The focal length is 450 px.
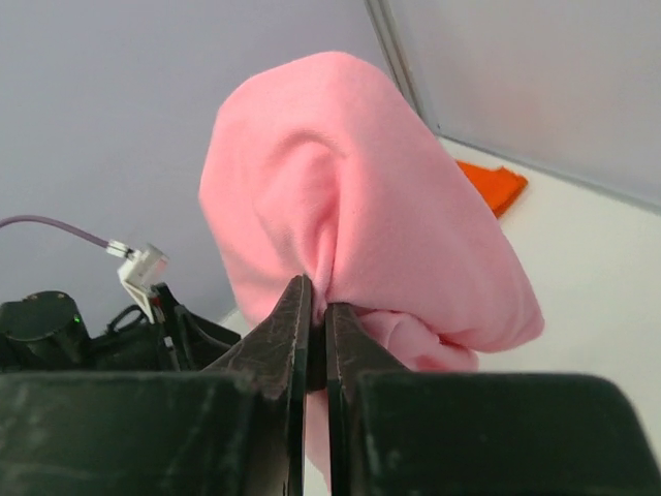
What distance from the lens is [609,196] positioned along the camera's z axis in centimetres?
66.5

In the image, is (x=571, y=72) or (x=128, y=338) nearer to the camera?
(x=128, y=338)

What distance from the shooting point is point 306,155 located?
139mm

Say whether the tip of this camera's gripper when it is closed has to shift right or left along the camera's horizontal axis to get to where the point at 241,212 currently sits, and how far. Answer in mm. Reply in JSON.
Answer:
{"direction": "left", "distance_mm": 28}

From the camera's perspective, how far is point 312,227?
5.30 inches

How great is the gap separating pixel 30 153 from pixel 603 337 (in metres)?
0.818

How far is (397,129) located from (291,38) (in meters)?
0.714

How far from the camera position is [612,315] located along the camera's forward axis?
1.814ft

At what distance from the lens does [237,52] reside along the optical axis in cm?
73.8

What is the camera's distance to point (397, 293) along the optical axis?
0.466ft

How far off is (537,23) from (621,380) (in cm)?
46.0

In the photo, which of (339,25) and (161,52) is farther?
(339,25)

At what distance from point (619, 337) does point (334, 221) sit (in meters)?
0.540

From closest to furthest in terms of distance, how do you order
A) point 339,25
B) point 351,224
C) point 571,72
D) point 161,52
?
point 351,224 → point 571,72 → point 161,52 → point 339,25

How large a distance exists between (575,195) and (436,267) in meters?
0.650

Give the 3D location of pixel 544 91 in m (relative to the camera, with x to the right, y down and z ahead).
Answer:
(0.317, -0.232, 0.658)

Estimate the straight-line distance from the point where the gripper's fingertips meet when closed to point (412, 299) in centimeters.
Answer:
3.0

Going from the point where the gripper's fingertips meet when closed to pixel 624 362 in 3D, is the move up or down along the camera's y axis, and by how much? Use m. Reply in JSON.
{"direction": "down", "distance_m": 0.115}

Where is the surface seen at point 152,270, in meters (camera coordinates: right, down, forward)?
(-0.178, 0.022, 0.444)

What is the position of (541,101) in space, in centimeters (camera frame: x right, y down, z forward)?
(32.2, -22.3, 67.7)

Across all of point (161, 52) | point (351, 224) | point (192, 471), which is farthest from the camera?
point (161, 52)

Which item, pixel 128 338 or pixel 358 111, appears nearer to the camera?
pixel 358 111

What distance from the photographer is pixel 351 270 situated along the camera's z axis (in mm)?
131

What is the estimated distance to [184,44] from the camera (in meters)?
0.692

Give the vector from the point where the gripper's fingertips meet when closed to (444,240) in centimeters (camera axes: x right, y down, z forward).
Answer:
(4.2, -2.0, 0.4)

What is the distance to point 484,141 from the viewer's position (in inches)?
33.93

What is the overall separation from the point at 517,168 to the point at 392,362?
0.785m
